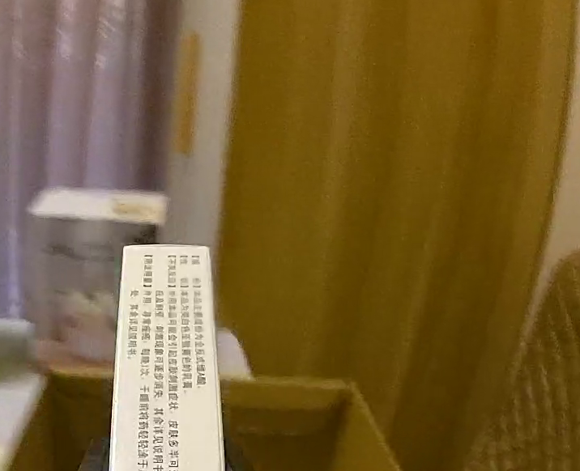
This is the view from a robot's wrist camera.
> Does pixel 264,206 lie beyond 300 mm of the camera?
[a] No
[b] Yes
[b] Yes
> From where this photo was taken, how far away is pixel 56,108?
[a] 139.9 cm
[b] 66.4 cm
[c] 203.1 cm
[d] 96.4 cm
[a] 139.9 cm
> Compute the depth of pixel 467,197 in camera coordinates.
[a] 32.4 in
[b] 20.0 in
[a] 32.4 in
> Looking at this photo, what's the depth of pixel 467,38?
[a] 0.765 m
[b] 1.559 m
[a] 0.765 m
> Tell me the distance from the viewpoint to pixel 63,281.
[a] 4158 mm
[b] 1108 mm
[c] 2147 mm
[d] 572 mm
[d] 572 mm
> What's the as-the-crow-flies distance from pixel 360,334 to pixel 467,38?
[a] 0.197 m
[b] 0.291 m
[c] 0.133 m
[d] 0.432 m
[d] 0.432 m
